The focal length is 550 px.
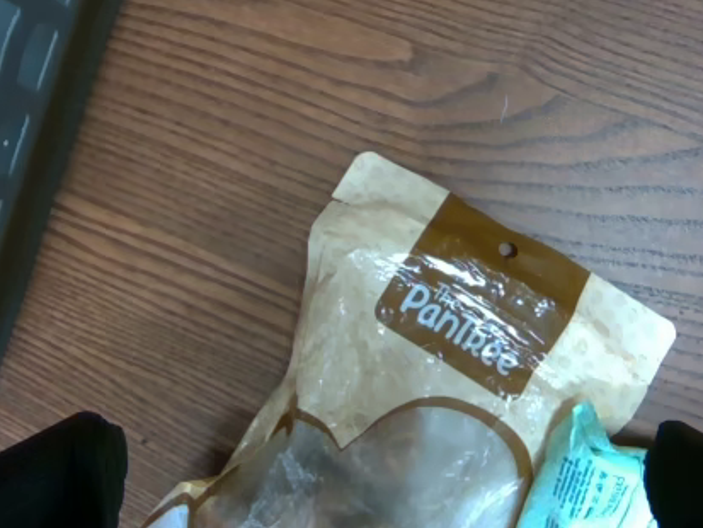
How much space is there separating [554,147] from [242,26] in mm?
154

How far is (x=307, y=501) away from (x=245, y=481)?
0.97 inches

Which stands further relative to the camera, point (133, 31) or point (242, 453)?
point (133, 31)

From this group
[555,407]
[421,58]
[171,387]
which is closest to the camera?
[555,407]

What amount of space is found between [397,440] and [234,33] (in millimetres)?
198

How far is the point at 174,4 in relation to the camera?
0.874 ft

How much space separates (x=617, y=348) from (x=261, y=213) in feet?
0.54

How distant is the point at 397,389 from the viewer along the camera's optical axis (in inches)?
8.79

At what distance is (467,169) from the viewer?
24.1 centimetres

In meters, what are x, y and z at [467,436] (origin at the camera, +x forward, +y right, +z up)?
(0.224, 0.047, -0.070)

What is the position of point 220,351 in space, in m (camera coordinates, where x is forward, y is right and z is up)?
(0.263, -0.061, -0.041)

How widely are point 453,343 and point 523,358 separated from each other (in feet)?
0.09

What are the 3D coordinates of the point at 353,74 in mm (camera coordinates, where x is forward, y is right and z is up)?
(250, 1, 87)

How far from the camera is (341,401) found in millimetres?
217

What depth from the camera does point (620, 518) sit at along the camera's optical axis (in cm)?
20.1

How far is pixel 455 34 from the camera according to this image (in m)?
0.24

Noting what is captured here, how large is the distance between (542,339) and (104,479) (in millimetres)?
171

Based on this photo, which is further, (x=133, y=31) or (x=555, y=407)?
(x=133, y=31)

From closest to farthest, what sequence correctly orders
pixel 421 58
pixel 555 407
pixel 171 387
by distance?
pixel 555 407
pixel 421 58
pixel 171 387

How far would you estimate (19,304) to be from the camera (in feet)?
0.92

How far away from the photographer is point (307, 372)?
0.711 ft

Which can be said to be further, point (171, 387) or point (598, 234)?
point (171, 387)

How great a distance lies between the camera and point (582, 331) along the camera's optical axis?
221 millimetres
